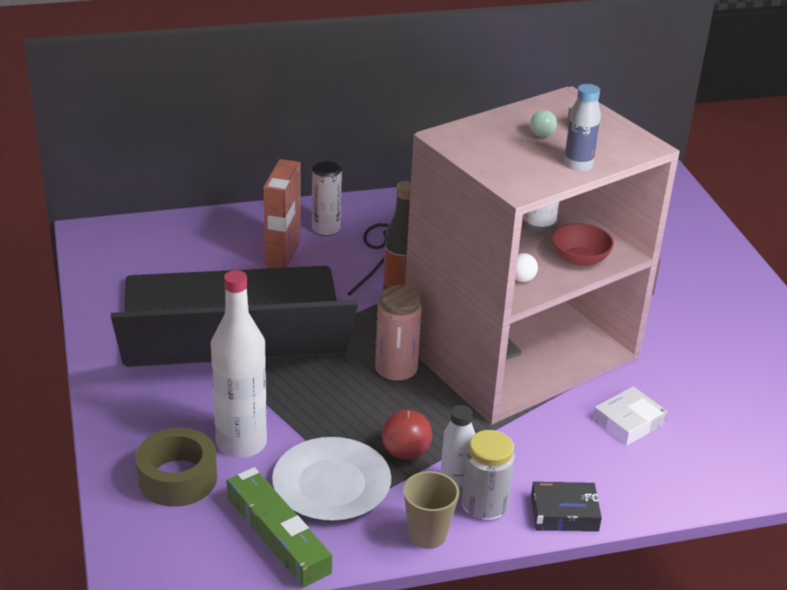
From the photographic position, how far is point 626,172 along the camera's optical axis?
6.176 ft

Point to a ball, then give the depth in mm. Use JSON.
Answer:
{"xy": [526, 267], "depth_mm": 1941}

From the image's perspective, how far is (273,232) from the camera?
7.488 feet

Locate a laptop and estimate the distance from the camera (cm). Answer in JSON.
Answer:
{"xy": [200, 325], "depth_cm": 194.1}

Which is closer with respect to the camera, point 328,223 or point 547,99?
point 547,99

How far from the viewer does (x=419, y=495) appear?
5.944ft

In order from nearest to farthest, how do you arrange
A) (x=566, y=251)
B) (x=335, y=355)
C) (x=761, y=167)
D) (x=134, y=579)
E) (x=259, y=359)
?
(x=134, y=579)
(x=259, y=359)
(x=566, y=251)
(x=335, y=355)
(x=761, y=167)

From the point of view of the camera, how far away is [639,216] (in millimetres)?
2029

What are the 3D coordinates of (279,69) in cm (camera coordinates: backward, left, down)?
(-236.2, 20.7, -40.8)

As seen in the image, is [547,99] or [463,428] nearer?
[463,428]

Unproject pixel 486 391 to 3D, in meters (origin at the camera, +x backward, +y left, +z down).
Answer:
(-1.990, -0.142, 0.147)

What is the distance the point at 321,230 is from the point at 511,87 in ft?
1.527

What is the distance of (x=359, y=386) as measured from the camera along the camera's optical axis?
2070mm

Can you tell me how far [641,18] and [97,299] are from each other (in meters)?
1.146

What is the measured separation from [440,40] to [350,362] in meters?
0.669

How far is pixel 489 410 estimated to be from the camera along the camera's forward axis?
2.002m

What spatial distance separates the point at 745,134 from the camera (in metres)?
4.609

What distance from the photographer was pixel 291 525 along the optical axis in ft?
5.809

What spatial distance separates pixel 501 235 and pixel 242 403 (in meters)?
0.441
